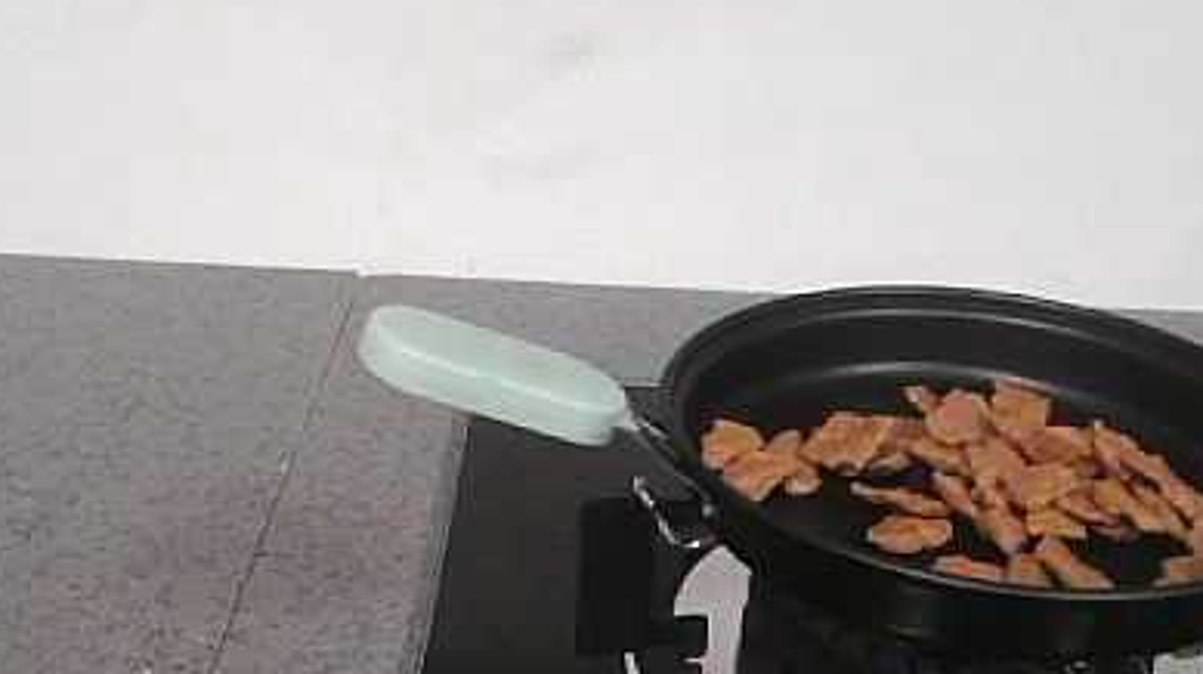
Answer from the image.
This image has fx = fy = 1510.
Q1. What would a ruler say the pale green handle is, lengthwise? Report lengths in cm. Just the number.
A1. 6.6

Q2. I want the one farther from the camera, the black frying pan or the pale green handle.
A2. black frying pan

